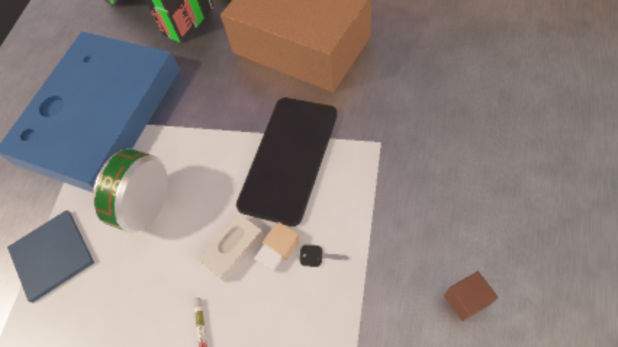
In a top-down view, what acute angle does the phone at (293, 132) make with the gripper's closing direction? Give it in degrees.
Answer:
72
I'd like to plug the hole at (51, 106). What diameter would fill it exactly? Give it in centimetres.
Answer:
3.2
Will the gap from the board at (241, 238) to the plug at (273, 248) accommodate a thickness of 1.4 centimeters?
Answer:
no
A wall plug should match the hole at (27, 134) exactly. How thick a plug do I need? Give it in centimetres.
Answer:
1.8
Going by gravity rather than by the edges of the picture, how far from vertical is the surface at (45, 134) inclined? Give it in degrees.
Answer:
90
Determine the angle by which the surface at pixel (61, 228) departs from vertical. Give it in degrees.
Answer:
90
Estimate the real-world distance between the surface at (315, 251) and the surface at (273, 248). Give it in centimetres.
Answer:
4.4
